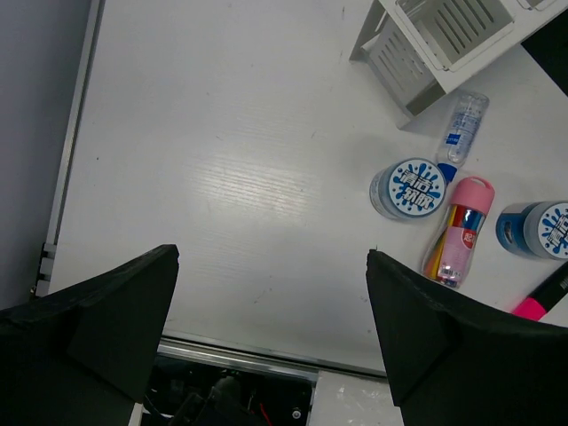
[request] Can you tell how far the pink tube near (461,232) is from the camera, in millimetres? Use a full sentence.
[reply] The estimated depth of the pink tube near (461,232) from the camera is 390mm.
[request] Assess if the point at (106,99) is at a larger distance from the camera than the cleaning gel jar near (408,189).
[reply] Yes
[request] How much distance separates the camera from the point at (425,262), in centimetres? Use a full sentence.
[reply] The camera is separated from the point at (425,262) by 41.5cm.
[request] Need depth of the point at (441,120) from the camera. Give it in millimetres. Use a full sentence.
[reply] Measured from the camera, the point at (441,120) is 431mm away.
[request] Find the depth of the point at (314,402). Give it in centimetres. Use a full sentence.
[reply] In camera coordinates, the point at (314,402) has a depth of 42.2cm.
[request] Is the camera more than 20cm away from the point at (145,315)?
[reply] No
